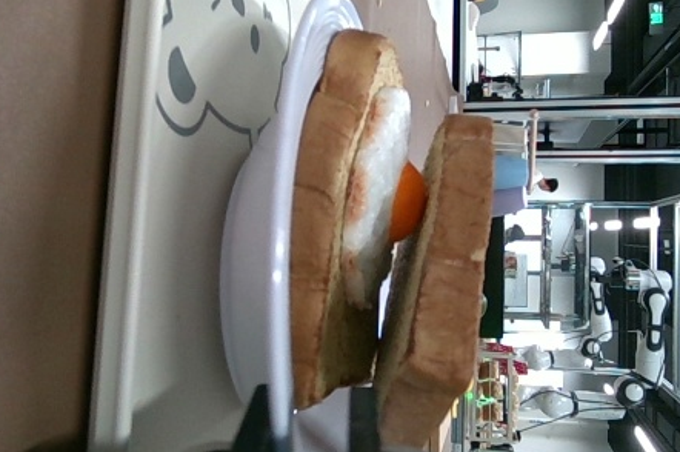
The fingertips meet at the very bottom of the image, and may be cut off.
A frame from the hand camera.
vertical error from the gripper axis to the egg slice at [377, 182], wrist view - up 7.1 centimetres
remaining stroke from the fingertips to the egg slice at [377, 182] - 2.5 centimetres
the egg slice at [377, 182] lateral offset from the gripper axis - right 1.8 centimetres
